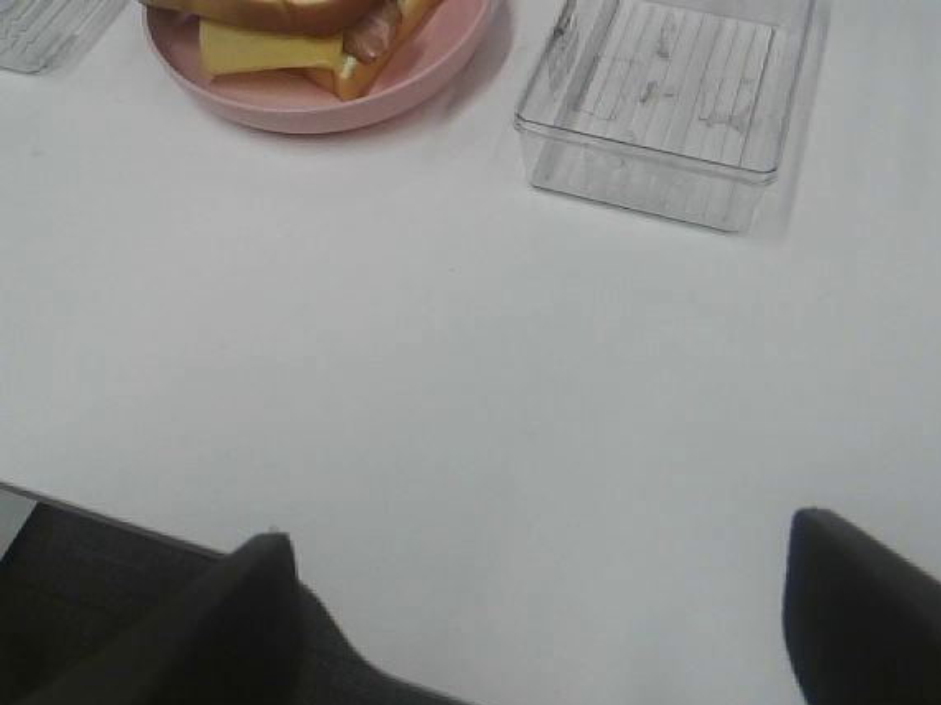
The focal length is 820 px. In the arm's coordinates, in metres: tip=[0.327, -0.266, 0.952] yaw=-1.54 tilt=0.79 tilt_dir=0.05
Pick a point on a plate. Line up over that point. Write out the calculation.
Plate: at (284, 102)
Spot straight below the gripper: (524, 678)
Offset right in the picture ≈ -0.135 m
Offset up in the picture ≈ 0.313 m
Picture right, in the arm's axes = (cos(yaw), sin(yaw)) = (cos(-1.54), sin(-1.54)) = (0.031, -1.000)
Picture up, in the arm's axes = (-sin(yaw), cos(yaw)) = (1.000, 0.031)
Move = offset right × picture right + offset up × picture up = -0.135 × (0.031, -1.000) + 0.313 × (1.000, 0.031) = (0.309, 0.145) m
Goal = tip + move = (0.327, -0.266) + (0.309, 0.145) = (0.636, -0.121) m
Distance to move = √(0.309² + 0.145²) = 0.341 m
Already lined up (within 0.02 m)? 0.341 ≥ 0.02, so no
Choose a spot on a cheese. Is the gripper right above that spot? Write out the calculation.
Cheese: at (233, 50)
Spot straight below the gripper: (524, 678)
Offset right in the picture ≈ -0.162 m
Offset up in the picture ≈ 0.335 m
Picture right, in the arm's axes = (cos(yaw), sin(yaw)) = (cos(-1.54), sin(-1.54)) = (0.031, -1.000)
Picture up, in the arm's axes = (-sin(yaw), cos(yaw)) = (1.000, 0.031)
Move = offset right × picture right + offset up × picture up = -0.162 × (0.031, -1.000) + 0.335 × (1.000, 0.031) = (0.330, 0.172) m
Goal = tip + move = (0.327, -0.266) + (0.330, 0.172) = (0.657, -0.094) m
Distance to move = √(0.330² + 0.172²) = 0.372 m
Lined up (within 0.02 m)? 0.372 ≥ 0.02, so no
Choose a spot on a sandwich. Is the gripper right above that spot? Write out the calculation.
Sandwich: at (338, 42)
Spot straight below the gripper: (524, 678)
Offset right in the picture ≈ -0.101 m
Offset up in the picture ≈ 0.335 m
Picture right, in the arm's axes = (cos(yaw), sin(yaw)) = (cos(-1.54), sin(-1.54)) = (0.031, -1.000)
Picture up, in the arm's axes = (-sin(yaw), cos(yaw)) = (1.000, 0.031)
Move = offset right × picture right + offset up × picture up = -0.101 × (0.031, -1.000) + 0.335 × (1.000, 0.031) = (0.332, 0.111) m
Goal = tip + move = (0.327, -0.266) + (0.332, 0.111) = (0.659, -0.155) m
Distance to move = √(0.332² + 0.111²) = 0.350 m
Lined up (within 0.02 m)? 0.350 ≥ 0.02, so no
